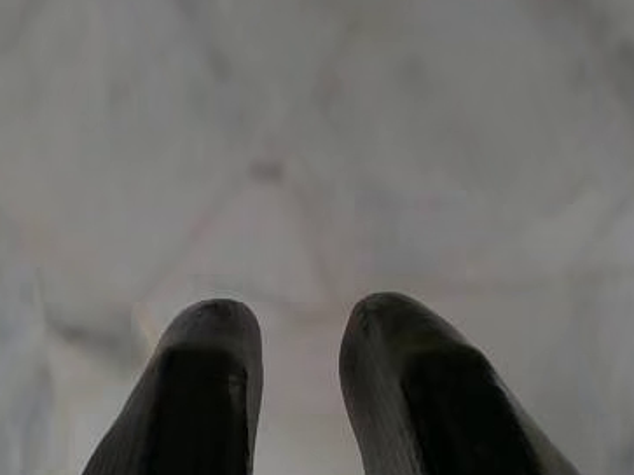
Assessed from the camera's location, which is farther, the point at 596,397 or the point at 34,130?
the point at 34,130

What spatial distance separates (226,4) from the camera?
834mm

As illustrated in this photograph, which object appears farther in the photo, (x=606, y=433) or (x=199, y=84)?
(x=199, y=84)

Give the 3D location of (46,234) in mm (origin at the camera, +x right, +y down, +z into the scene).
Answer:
(-310, -2, 790)

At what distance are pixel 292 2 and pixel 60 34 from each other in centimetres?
27.8

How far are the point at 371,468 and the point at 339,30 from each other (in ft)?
2.59

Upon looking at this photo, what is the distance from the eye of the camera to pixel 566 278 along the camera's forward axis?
0.70m

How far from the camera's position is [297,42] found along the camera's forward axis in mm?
823

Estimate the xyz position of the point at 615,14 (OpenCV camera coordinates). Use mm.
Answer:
(331, -247, 839)

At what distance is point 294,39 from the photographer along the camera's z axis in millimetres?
824

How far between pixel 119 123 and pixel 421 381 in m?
0.79

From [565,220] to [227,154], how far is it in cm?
35.8

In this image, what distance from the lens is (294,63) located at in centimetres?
81.7

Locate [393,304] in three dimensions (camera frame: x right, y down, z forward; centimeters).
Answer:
(1.0, 0.9, 9.4)

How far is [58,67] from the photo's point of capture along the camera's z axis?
82.7 centimetres

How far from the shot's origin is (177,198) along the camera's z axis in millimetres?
788

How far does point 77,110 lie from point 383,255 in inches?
15.57

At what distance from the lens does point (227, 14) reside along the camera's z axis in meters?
0.83

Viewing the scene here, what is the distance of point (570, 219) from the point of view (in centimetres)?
72.4

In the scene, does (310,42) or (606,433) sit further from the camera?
(310,42)

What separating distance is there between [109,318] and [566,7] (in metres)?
0.62
